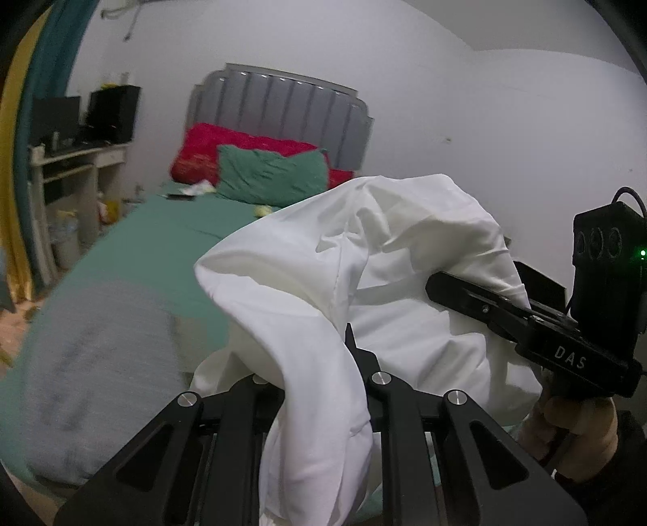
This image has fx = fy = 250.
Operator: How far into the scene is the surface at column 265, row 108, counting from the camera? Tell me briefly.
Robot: I'd estimate 1.52 metres.
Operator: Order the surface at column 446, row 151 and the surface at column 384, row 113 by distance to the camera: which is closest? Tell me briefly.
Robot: That would be the surface at column 384, row 113.
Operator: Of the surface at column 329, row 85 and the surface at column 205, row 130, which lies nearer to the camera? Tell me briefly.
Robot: The surface at column 205, row 130 is closer to the camera.
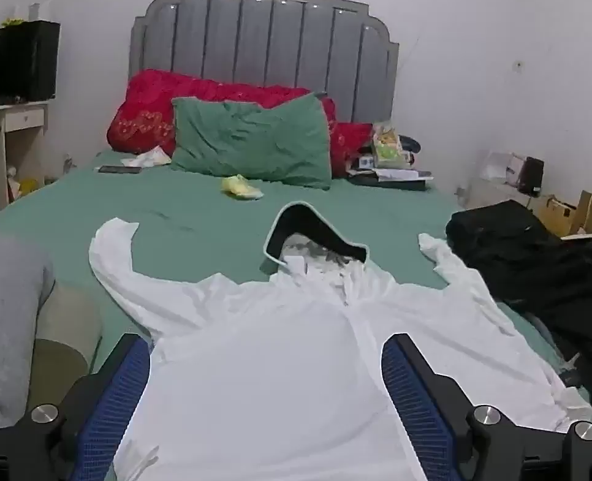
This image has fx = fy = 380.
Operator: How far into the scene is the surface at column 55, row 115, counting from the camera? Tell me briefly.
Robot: I'd estimate 1.70 metres.
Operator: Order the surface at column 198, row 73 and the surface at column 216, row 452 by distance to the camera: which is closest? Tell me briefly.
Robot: That would be the surface at column 216, row 452.
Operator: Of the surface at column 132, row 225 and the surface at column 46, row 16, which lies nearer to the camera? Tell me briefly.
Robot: The surface at column 132, row 225 is closer to the camera.
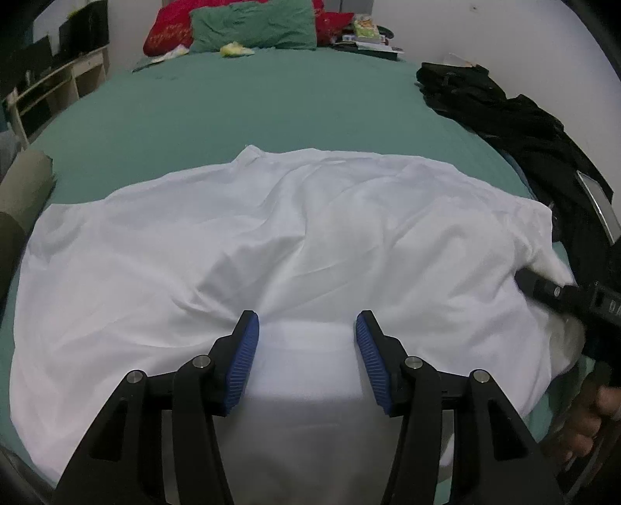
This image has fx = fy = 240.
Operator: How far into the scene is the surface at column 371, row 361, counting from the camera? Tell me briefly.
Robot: I'd estimate 0.08 metres.
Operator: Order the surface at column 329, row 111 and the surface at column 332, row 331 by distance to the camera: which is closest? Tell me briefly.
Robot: That would be the surface at column 332, row 331.
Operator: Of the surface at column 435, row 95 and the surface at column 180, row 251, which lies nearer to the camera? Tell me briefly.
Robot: The surface at column 180, row 251 is closer to the camera.
